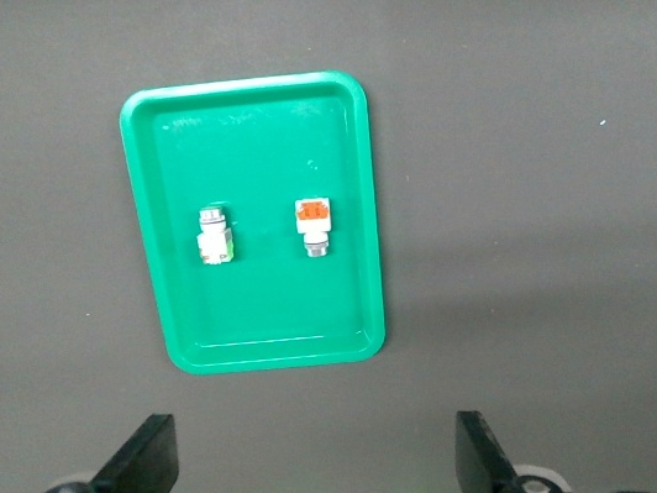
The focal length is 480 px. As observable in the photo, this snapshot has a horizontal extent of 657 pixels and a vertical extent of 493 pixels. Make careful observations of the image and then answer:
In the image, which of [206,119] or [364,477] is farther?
[364,477]

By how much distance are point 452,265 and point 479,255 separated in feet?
0.11

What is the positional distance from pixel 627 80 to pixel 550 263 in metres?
0.22

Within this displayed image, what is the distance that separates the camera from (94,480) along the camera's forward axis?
11.5 centimetres

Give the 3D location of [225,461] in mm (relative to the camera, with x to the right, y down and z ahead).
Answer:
(-141, 295, 649)

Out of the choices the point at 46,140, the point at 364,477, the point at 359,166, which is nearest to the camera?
the point at 359,166

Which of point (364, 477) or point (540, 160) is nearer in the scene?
point (540, 160)

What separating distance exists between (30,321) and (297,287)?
13.38 inches

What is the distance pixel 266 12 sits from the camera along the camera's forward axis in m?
0.52

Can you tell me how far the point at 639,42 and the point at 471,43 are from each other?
18.2 centimetres

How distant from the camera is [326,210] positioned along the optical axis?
0.53m

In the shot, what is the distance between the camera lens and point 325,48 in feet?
1.71

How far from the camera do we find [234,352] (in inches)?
23.37

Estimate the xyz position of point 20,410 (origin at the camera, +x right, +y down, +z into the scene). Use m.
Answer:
(-0.409, 0.218, 0.640)

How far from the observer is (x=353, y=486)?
653 millimetres

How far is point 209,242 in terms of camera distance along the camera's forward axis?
542 millimetres

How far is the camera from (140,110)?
52.4cm

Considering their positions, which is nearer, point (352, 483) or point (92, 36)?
point (92, 36)

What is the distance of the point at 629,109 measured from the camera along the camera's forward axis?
1.719ft

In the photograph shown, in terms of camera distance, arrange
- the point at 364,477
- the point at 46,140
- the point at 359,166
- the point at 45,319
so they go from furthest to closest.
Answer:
1. the point at 364,477
2. the point at 45,319
3. the point at 46,140
4. the point at 359,166

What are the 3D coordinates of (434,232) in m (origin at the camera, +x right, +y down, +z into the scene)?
(0.125, -0.016, 0.565)

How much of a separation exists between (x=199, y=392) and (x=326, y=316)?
0.20m

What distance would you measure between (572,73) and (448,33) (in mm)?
144
